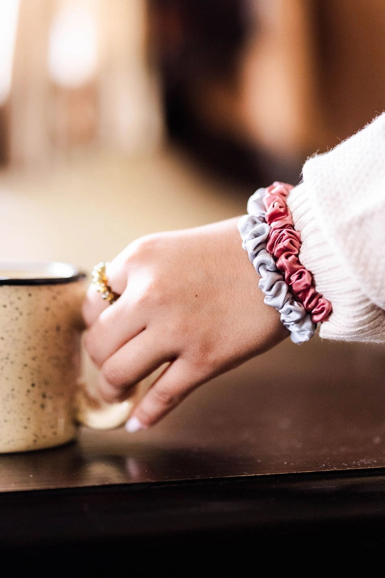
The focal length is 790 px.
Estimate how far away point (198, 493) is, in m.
0.319
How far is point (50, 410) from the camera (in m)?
0.368
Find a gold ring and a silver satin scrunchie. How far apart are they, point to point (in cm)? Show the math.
Gold ring: at (103, 283), depth ≈ 37.4 cm
Silver satin scrunchie: at (270, 271), depth ≈ 34.7 cm
Offset in the image plane ≈ 7.6 cm
Depth offset = 37.4 - 34.7 = 2.7 cm
Straight-line distance = √(offset in the image plane² + depth offset²) = √(7.6² + 2.7²) = 8.1 cm
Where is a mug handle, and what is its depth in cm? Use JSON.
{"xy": [90, 397], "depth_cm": 39.0}
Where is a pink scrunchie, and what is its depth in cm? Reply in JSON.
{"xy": [290, 251], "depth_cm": 34.5}
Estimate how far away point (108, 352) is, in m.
0.377
